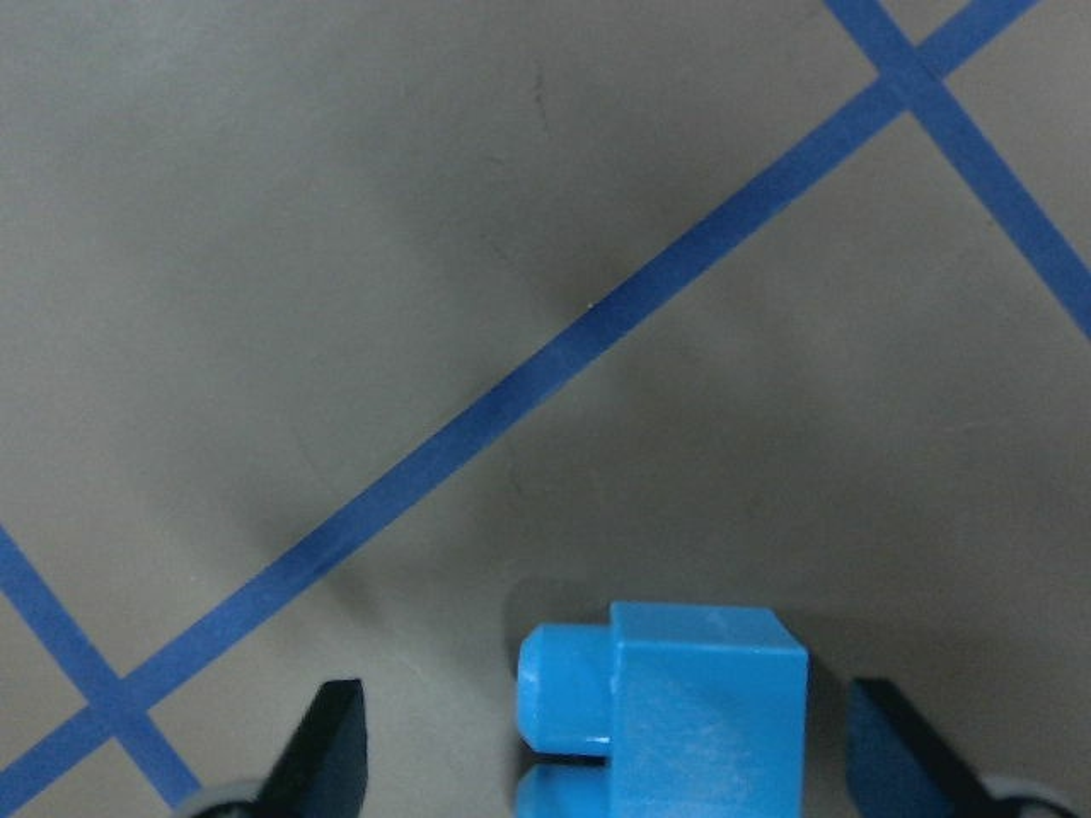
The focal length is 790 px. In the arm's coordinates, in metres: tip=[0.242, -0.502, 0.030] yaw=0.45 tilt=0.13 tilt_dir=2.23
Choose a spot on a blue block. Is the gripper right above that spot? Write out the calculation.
Blue block: pixel (684, 694)
Going straight down, the gripper lands at: (611, 695)
Gap right in the image ≈ 0.014 m
Gap up in the image ≈ 0.002 m
Image right, in the arm's axes = (cos(yaw), sin(yaw)) = (cos(0.45), sin(0.45)) = (0.900, 0.435)
Image up, in the arm's axes = (-sin(yaw), cos(yaw)) = (-0.435, 0.900)
Move = gap right · image right + gap up · image up = 0.014 · (0.900, 0.435) + 0.002 · (-0.435, 0.900) = (0.012, 0.008) m
New position = tip + move = (0.242, -0.502) + (0.012, 0.008) = (0.254, -0.494) m
Distance to move = √(0.012² + 0.008²) = 0.014 m
Lined up (within 0.02 m)? 0.014 < 0.02, so yes
